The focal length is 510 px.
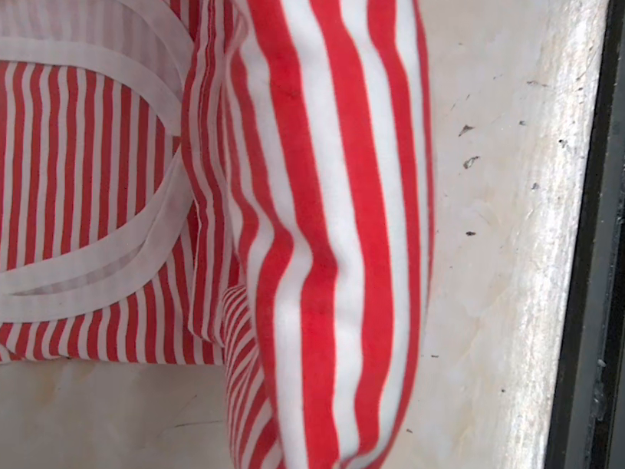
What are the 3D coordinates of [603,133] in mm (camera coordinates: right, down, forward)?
(133, -43, 233)

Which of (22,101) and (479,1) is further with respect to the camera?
(22,101)

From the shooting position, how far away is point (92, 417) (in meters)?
0.25

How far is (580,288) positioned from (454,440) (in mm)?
86

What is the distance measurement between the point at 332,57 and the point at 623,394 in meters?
0.22

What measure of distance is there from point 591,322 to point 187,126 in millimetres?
200

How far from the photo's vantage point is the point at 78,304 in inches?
10.00

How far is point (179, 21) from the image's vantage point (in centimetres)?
24.9

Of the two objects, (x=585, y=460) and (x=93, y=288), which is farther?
(x=93, y=288)

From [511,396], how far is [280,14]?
21.1 centimetres

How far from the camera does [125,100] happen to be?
256 millimetres

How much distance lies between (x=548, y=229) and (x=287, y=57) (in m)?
0.20

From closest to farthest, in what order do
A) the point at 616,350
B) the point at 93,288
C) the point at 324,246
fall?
1. the point at 324,246
2. the point at 616,350
3. the point at 93,288

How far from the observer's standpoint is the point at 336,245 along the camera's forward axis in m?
0.07

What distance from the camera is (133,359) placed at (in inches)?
9.71

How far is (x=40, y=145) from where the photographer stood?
26.0cm

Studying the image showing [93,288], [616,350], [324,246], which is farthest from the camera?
[93,288]

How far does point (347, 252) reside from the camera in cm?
7.2

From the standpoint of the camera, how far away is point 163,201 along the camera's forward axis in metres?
0.25

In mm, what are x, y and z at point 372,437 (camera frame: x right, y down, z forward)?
(9, 28, 77)

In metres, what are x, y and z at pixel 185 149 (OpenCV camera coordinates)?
(-0.059, -0.037, 0.240)

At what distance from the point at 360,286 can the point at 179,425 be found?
0.668 feet
